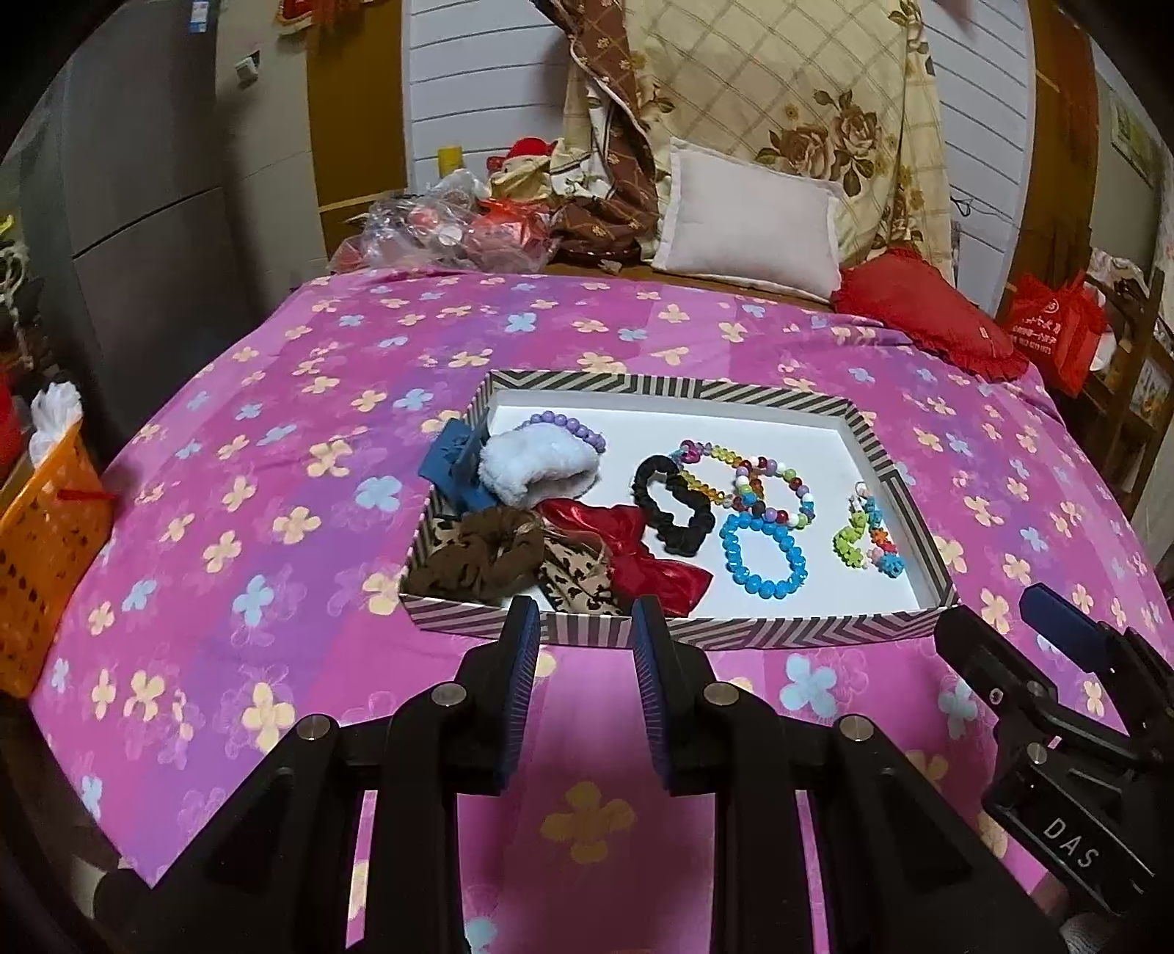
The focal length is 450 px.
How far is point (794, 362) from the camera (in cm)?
47.5
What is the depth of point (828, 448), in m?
0.362
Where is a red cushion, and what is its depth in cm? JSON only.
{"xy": [899, 289], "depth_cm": 64.3}
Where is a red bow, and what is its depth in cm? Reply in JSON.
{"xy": [679, 584], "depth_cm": 25.0}
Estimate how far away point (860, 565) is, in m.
0.269
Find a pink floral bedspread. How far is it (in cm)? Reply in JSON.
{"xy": [238, 604], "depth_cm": 23.5}
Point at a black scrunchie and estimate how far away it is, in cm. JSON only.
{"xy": [682, 541], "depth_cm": 27.5}
